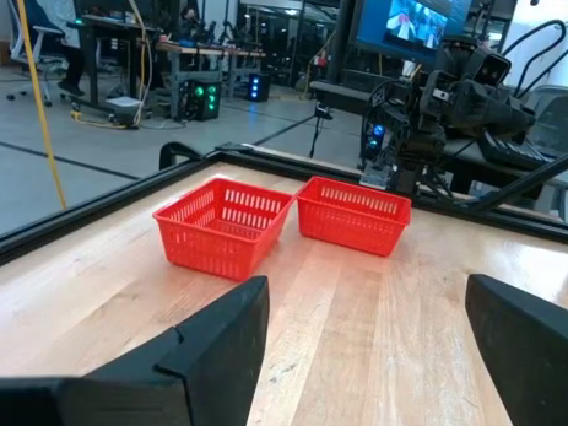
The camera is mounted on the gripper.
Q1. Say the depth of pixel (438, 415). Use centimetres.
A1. 28 cm

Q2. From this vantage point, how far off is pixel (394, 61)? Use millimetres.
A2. 1190 mm

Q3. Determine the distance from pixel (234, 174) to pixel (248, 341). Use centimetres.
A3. 66 cm

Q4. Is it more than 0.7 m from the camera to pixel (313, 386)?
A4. Nope

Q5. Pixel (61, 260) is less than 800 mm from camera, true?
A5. Yep

